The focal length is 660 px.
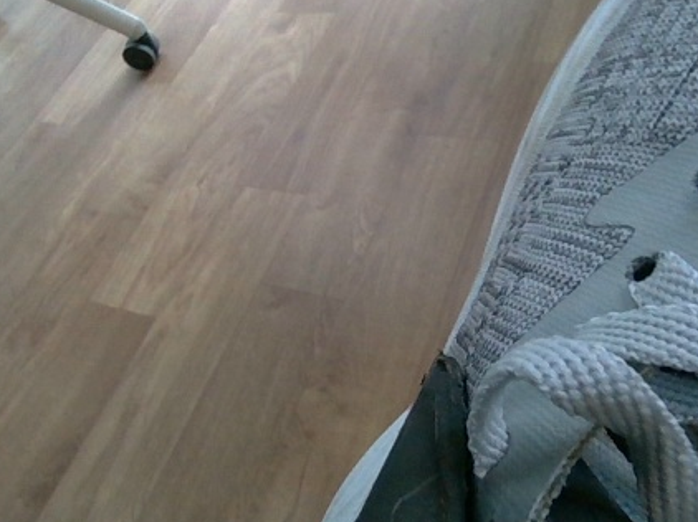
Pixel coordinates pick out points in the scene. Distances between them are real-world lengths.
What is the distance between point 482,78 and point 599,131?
0.802 meters

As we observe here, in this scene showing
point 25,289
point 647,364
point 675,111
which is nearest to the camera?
point 647,364

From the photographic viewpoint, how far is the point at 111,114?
3.788 feet

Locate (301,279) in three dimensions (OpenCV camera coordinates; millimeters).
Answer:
(-56, 23, 820)

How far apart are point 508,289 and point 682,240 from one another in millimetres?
25

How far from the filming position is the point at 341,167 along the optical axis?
0.907 meters

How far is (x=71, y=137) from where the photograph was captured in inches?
45.53

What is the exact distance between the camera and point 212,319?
83.4cm

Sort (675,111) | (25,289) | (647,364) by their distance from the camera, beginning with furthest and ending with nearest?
1. (25,289)
2. (675,111)
3. (647,364)

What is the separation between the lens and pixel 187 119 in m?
1.075

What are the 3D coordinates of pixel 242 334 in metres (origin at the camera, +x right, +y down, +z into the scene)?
(-0.126, 0.087, 0.806)

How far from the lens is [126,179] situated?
1.047 meters

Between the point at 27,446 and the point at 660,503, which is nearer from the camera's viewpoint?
the point at 660,503

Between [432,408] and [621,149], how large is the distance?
0.047 m

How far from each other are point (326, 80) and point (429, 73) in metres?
0.152

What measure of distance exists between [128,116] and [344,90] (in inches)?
16.51

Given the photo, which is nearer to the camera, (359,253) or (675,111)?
(675,111)

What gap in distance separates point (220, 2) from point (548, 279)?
114.8cm

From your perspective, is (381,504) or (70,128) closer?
(381,504)

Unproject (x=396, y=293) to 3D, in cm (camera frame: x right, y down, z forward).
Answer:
(5.5, 3.7, 76.1)

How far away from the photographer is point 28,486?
0.801m

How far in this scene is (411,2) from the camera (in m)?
0.981

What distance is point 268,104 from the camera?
0.996m
